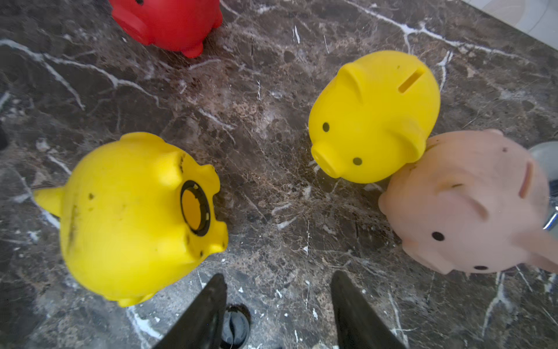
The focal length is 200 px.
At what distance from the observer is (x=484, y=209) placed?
129mm

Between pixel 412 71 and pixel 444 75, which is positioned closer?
pixel 412 71

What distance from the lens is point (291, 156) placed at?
0.235 m

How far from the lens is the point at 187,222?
135 millimetres

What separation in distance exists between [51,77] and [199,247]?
0.292 meters

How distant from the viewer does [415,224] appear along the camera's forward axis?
162 mm

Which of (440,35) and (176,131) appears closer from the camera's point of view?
(176,131)

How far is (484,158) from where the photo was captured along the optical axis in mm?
140

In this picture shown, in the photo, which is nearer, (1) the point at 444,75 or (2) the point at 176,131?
(2) the point at 176,131

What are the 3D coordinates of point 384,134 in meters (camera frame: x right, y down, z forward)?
(0.079, -0.027, 0.144)

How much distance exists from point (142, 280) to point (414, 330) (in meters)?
0.260

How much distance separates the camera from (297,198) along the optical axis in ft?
0.738

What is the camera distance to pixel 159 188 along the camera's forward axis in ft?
0.417

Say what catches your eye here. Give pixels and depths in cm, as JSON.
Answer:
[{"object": "pale pink piggy bank", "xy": [470, 205], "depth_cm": 13.3}]

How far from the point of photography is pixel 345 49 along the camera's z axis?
27.0 centimetres

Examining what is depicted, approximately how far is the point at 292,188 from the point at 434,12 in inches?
13.06

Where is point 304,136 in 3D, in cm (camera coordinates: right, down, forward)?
(3.3, -4.3, 24.1)

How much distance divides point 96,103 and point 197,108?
0.120 meters
